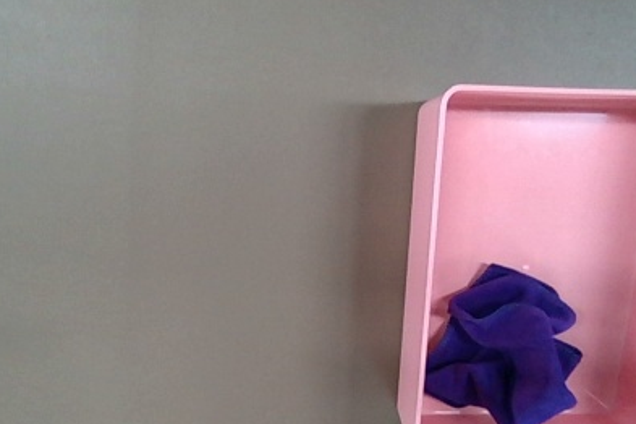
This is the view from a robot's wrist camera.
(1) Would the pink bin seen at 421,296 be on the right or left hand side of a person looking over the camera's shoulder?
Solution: right
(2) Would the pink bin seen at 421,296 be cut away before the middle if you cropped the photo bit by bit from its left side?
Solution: no
